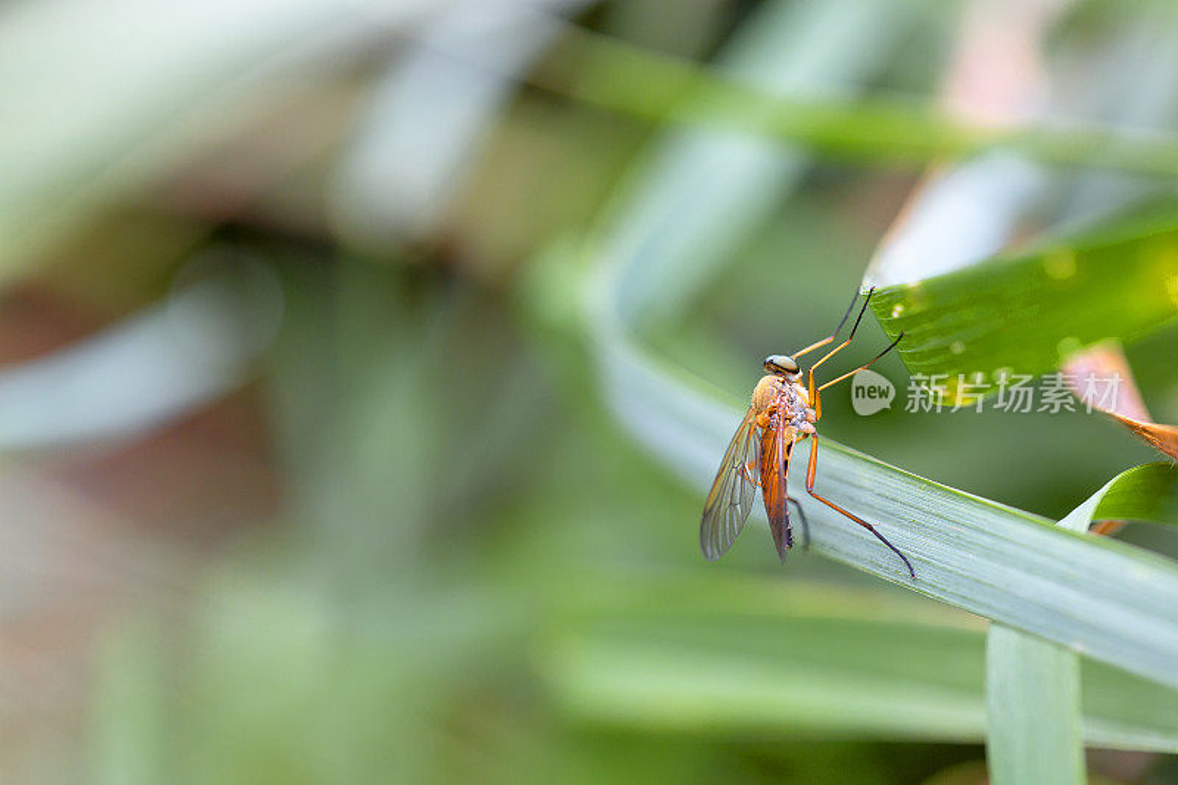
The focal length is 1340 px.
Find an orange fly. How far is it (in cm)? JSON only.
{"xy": [773, 451], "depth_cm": 6.5}
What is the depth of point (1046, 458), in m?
0.089
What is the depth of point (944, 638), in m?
0.064
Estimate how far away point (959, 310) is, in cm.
5.3
